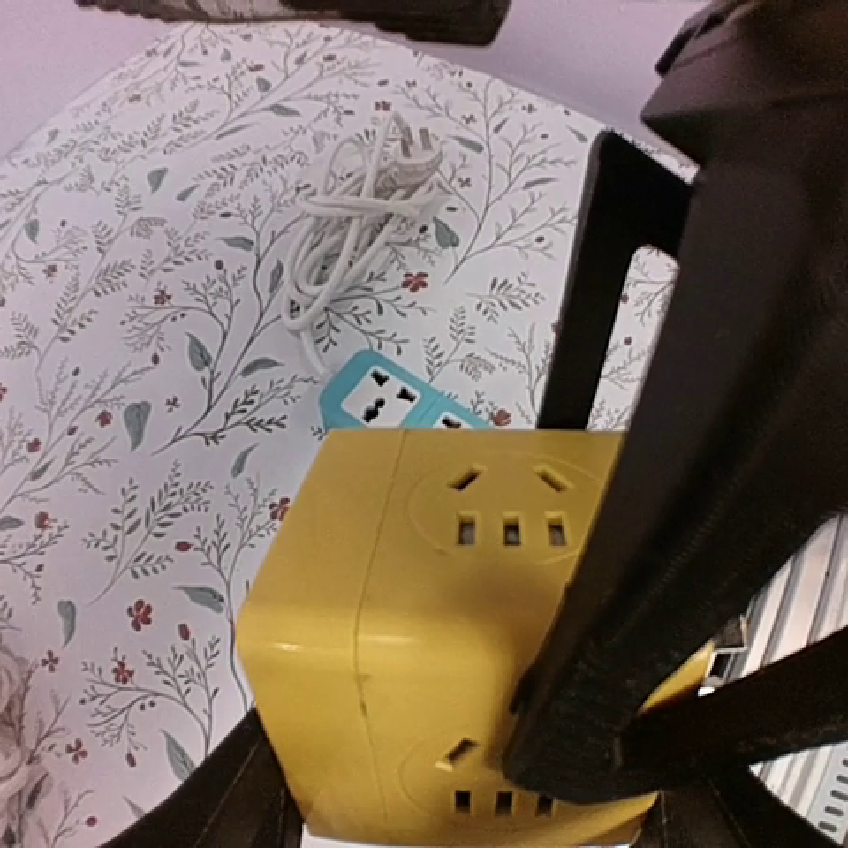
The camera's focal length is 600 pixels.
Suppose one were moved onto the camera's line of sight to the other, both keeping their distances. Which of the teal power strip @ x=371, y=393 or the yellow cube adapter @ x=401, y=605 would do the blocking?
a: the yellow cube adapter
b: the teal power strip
a
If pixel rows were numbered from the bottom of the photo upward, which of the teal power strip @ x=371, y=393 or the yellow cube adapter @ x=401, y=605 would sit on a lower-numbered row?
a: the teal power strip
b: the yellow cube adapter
b
